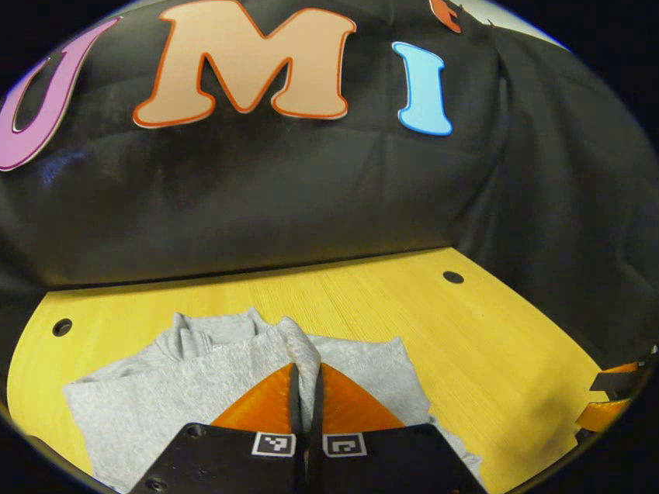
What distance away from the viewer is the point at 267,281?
44.7 cm

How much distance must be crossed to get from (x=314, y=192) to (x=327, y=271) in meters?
0.181

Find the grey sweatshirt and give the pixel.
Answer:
(164, 398)

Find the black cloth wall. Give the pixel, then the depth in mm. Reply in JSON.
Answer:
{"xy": [279, 196], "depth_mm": 400}

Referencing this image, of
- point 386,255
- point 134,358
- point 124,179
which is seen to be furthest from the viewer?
point 386,255

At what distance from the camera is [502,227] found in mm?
603

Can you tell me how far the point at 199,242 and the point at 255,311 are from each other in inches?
6.85

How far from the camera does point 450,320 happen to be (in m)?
0.376

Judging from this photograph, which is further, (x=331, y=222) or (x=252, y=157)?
(x=331, y=222)

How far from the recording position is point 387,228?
0.514m

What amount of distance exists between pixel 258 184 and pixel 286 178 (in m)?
0.048

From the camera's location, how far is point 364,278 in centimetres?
48.2

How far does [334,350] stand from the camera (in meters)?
0.295

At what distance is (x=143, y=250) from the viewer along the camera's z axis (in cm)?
34.3

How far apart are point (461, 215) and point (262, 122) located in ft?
1.763

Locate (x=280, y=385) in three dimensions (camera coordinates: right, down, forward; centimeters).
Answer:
(-2.3, 7.7, 10.2)

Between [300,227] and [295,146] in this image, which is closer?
[295,146]

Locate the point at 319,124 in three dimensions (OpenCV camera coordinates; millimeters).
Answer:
(-12, -225, 356)

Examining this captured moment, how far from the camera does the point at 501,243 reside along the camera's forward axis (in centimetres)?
61.4
